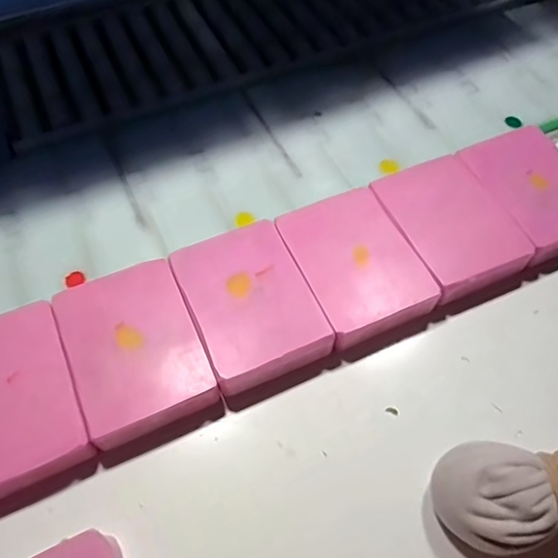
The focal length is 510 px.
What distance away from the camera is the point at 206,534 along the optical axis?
21.2cm

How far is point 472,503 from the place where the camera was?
0.20m

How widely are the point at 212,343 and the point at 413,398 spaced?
9.8 centimetres

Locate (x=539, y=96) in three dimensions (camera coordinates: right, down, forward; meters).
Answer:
(0.176, -0.123, 0.342)

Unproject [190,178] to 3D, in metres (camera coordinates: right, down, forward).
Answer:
(-0.053, -0.061, 0.305)

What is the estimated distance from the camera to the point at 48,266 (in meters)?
0.27

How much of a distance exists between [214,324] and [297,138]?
5.66 inches

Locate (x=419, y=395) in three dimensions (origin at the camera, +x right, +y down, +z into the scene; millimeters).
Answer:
(67, 55, 241)

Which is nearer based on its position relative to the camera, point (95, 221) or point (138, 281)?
point (138, 281)

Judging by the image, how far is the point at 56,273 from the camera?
0.877 feet

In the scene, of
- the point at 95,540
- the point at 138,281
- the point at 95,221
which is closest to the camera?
the point at 95,540

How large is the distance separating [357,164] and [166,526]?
220 millimetres

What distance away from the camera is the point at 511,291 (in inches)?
10.73

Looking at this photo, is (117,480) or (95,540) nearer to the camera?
(95,540)

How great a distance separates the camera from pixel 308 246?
263mm

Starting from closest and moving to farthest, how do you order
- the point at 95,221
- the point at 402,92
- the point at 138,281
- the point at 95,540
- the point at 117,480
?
the point at 95,540 < the point at 117,480 < the point at 138,281 < the point at 95,221 < the point at 402,92

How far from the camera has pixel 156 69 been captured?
37.4cm

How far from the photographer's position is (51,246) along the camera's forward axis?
0.28 m

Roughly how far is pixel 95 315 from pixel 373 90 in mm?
234

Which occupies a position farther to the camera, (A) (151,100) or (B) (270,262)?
(A) (151,100)

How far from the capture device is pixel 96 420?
0.710 ft

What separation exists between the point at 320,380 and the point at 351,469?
42mm

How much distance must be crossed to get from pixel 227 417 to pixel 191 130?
186 millimetres
